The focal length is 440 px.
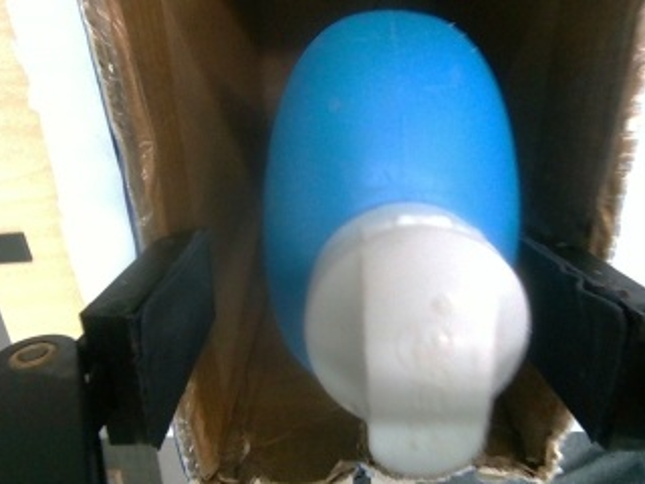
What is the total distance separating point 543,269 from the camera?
8.0 cm

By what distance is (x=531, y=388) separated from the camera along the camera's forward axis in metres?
0.10

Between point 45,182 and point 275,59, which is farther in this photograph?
point 45,182

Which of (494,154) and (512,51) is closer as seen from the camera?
(494,154)

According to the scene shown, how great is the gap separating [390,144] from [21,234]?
1.023ft

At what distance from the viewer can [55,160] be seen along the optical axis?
0.26 metres

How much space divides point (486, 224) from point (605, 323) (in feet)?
0.08

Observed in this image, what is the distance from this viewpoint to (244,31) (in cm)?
18.6

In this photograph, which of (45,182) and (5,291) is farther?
(5,291)

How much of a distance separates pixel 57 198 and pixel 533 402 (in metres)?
0.29

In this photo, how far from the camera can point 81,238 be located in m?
0.28

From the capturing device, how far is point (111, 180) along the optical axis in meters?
0.26

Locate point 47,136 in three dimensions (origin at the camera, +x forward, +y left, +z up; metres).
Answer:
(0.255, 0.162, 0.063)

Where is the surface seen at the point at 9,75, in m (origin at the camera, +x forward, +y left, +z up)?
(0.254, 0.185, 0.098)

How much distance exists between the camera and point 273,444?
128 mm

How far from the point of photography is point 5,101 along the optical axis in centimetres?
26.0

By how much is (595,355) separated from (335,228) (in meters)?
0.05
